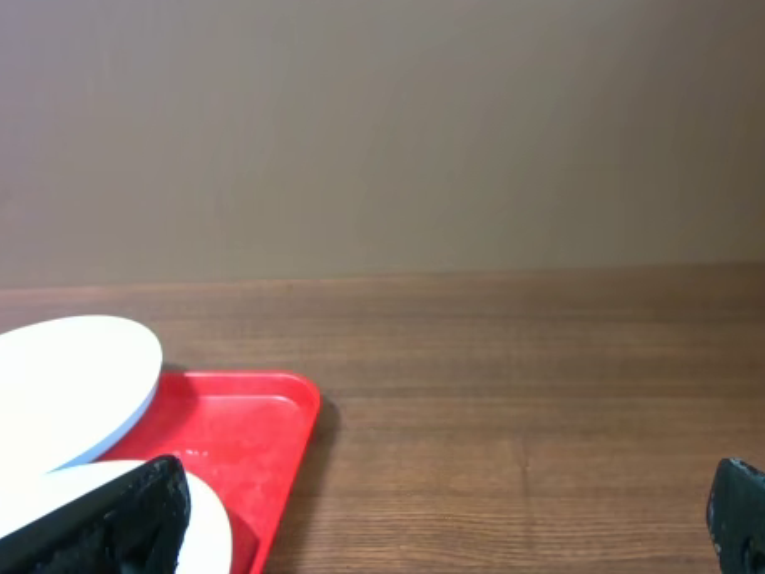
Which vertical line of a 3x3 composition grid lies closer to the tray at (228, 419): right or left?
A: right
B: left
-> B
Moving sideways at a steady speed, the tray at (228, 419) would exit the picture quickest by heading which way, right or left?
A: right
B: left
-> B
